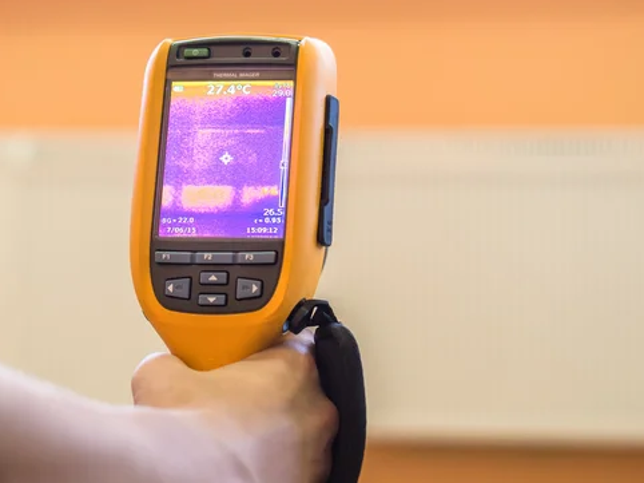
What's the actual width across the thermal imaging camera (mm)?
Roughly 88 mm.

